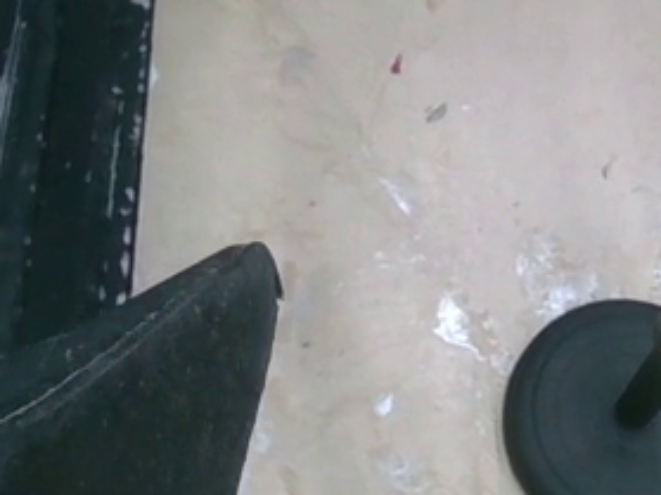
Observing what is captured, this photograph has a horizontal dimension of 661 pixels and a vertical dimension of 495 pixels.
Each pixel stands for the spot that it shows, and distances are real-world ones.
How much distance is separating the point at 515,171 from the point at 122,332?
0.410 meters

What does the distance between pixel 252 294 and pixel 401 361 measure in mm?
333

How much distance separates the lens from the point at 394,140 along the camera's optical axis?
517 mm

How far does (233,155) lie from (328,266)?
75 mm

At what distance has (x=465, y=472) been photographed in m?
0.450

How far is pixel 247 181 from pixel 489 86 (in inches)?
5.12

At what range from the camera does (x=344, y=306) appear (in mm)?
484

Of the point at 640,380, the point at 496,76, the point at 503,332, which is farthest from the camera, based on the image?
the point at 496,76

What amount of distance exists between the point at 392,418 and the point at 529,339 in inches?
2.78

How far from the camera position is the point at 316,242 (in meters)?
0.497

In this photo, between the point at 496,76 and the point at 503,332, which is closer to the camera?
the point at 503,332

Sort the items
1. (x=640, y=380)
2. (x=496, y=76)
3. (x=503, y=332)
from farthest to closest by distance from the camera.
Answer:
(x=496, y=76) > (x=503, y=332) > (x=640, y=380)

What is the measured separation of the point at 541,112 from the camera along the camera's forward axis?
520 millimetres

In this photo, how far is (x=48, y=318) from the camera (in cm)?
48.5

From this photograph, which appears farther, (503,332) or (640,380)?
(503,332)

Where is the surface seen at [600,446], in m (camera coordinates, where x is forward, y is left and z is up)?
(0.437, -0.115, -0.086)

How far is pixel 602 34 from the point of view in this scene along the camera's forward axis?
1.768 feet

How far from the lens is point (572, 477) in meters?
0.433

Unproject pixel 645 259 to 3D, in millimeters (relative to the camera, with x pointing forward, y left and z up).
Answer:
(484, -152, -7)

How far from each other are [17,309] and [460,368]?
0.629 feet

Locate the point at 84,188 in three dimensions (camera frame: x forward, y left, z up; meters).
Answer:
(0.511, 0.109, 0.029)

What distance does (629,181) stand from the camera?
50.2 cm
